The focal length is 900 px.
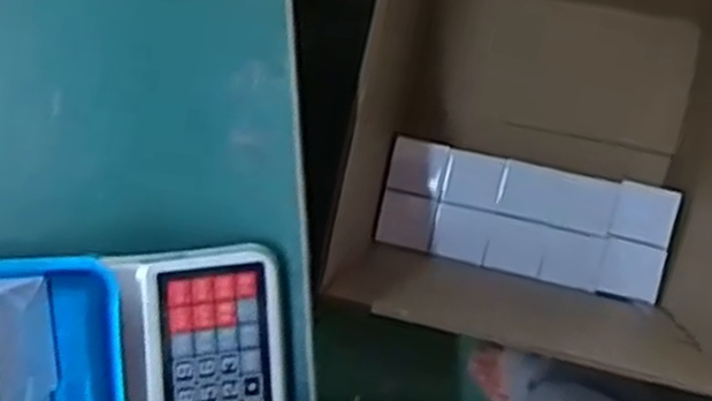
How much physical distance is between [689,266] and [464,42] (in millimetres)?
451

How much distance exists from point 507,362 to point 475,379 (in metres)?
0.067

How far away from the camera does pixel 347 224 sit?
3.913 ft

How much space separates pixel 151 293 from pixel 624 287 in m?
0.787

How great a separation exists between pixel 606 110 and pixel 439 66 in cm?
25.4

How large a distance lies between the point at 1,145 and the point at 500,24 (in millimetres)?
860

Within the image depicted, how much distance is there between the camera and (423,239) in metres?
1.268

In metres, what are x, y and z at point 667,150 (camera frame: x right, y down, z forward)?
(0.452, -0.075, 1.354)

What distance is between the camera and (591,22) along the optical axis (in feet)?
4.360

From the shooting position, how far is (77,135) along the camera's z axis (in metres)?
0.697

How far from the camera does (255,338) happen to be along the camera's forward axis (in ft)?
2.046

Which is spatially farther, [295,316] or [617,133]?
[617,133]

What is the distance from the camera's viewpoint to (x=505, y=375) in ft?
4.578

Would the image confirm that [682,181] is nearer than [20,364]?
No

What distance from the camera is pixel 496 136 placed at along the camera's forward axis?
1420 millimetres

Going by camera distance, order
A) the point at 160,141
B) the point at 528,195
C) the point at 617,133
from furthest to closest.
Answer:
the point at 617,133 → the point at 528,195 → the point at 160,141

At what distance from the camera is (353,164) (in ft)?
3.860

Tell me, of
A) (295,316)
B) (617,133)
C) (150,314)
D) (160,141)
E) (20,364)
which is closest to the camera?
(20,364)

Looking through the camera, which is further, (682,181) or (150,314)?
(682,181)

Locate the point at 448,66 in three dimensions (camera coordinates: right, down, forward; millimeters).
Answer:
(138, -205, 1381)

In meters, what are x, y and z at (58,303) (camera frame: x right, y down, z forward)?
(-0.191, 0.066, 0.566)

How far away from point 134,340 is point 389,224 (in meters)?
0.709

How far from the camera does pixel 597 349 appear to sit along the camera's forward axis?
1018 millimetres
